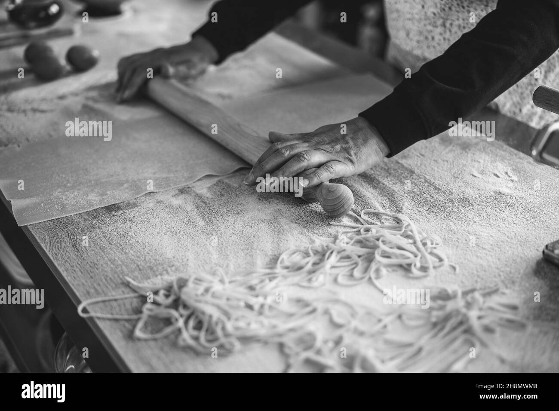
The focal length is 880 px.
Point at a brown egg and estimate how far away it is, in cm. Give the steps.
Location: (82, 57)
Edges: (66, 56), (98, 58)
Apparent size = √((98 − 66)² + (58 − 56)²) = 32 px
Actual size ≈ 5.4 cm
Depth = focal length × actual size / apparent size = 880 × 5.4 / 32 = 148.5 cm
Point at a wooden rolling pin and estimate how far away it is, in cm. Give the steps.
Location: (238, 137)
Edges: (150, 80), (349, 210)
Apparent size = √((349 − 150)² + (210 − 80)²) = 238 px
Actual size ≈ 32.8 cm
Depth = focal length × actual size / apparent size = 880 × 32.8 / 238 = 121.3 cm
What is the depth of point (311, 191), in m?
1.085
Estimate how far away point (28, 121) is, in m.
1.312
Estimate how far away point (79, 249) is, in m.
1.020
